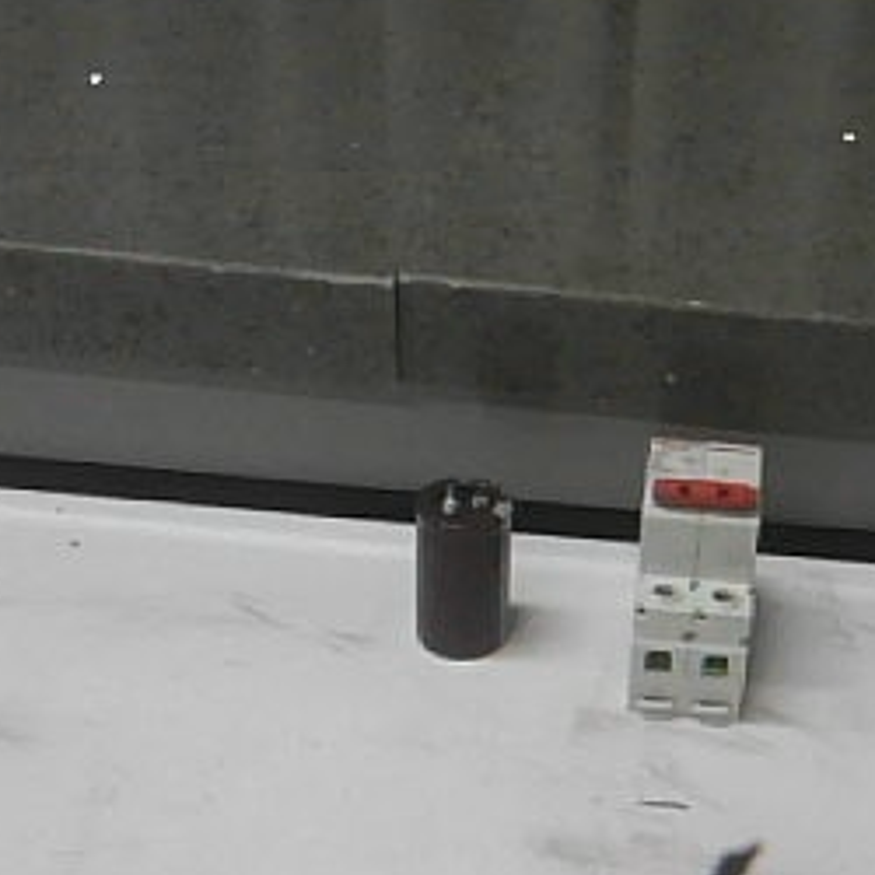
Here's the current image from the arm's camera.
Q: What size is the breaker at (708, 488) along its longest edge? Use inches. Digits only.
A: 3.3
